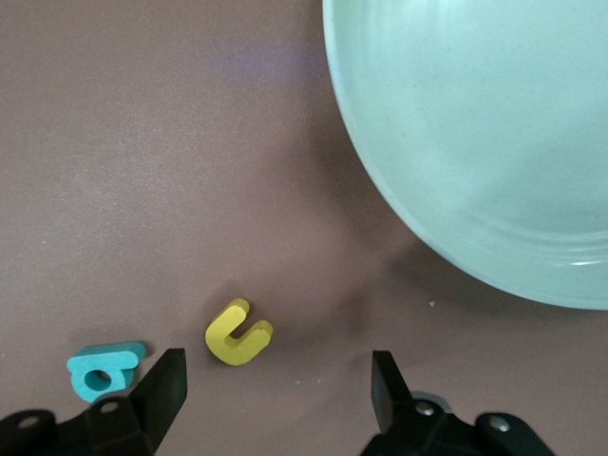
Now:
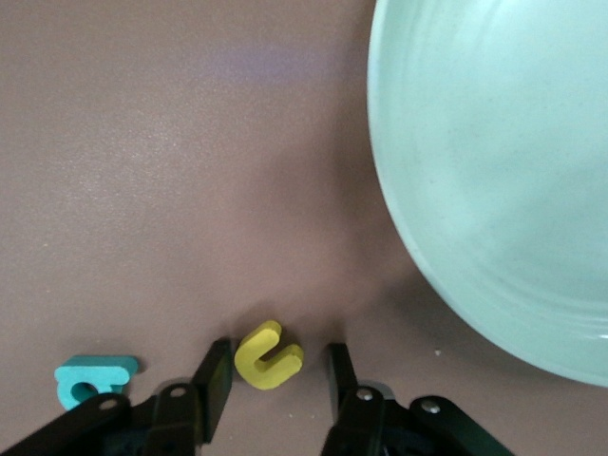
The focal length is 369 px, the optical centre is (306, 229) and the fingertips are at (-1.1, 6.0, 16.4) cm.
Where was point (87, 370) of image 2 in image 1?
[97, 357]
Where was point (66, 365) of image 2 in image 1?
[76, 355]
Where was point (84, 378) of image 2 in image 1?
[95, 366]
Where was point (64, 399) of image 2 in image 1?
[79, 389]
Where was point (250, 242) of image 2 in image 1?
[242, 227]
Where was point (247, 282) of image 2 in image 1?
[242, 263]
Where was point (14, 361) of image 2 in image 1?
[28, 358]
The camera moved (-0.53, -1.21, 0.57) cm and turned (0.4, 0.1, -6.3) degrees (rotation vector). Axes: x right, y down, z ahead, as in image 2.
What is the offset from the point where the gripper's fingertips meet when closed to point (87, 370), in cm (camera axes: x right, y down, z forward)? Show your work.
In image 1: (97, 357)
Lens distortion: small
Without the rotation = (97, 357) rotated by (-0.4, -0.1, 6.3) degrees = (83, 336)
Shift in y = 336 − 370 = -34 px
Pixels from centre = 336 − 229 = 107 px
Depth = (focal length × move down − pixels from centre × move ahead) / shift = (369 × (-1.21) − 107 × 0.57) / (-34) = (-446.49 − 60.99) / (-34) = -507.48 / (-34) = 14.9 cm
Right of the camera = (x − centre x) × depth / focal length = (87 − 306) × 14.9 / 369 = -8.8 cm
Down from the camera = (y − centre y) × depth / focal length = (370 − 229) × 14.9 / 369 = 5.7 cm
Offset = (right, down, depth) − fingertips = (-8.8, 5.7, 14.9) − (-1.1, 6.0, 16.4) = (-7.7, -0.3, -1.5) cm
Would the fingertips close on that exact spot? no
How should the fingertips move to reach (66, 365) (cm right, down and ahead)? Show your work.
In image 1: (76, 355)
Lens distortion: small
Without the rotation = (76, 355) rotated by (-0.4, -0.1, 6.3) degrees = (62, 332)
Shift in y = 332 − 365 = -33 px
Pixels from centre = 332 − 229 = 103 px
Depth = (focal length × move down − pixels from centre × move ahead) / shift = (369 × (-1.21) − 103 × 0.57) / (-33) = (-446.49 − 58.71) / (-33) = -505.2 / (-33) = 15.3 cm
Right of the camera ≈ -10.1 cm
Down from the camera ≈ 5.7 cm
Offset = (right, down, depth) − fingertips = (-10.1, 5.7, 15.3) − (-1.1, 6.0, 16.4) = (-9.0, -0.3, -1.1) cm
Would the fingertips close on that exact spot? no
